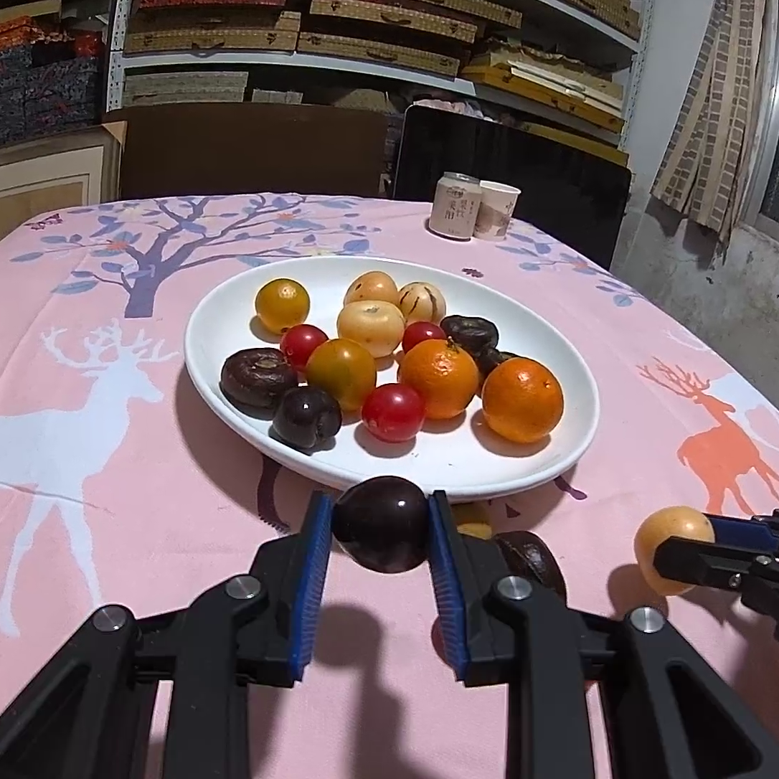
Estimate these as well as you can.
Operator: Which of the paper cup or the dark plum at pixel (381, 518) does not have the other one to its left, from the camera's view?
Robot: the dark plum
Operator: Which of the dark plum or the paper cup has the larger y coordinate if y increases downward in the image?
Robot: the dark plum
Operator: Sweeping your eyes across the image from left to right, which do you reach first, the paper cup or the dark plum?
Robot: the dark plum
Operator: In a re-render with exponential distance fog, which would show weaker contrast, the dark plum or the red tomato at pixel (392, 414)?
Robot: the red tomato
